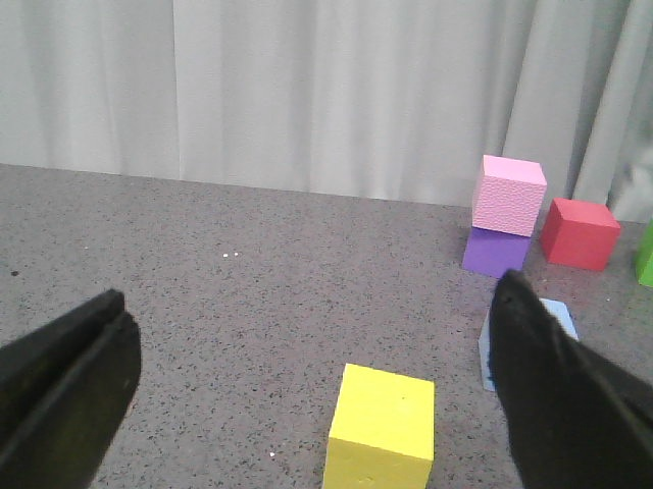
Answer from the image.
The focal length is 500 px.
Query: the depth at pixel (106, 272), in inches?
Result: 20.0 inches, roughly.
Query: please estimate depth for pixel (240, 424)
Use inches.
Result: Roughly 14.3 inches.
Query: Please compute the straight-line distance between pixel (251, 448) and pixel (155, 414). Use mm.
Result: It's about 76 millimeters.
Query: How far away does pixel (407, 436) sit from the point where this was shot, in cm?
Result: It's 29.2 centimeters away.
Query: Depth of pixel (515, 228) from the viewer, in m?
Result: Its depth is about 0.522 meters.
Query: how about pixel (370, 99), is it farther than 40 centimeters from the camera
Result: yep
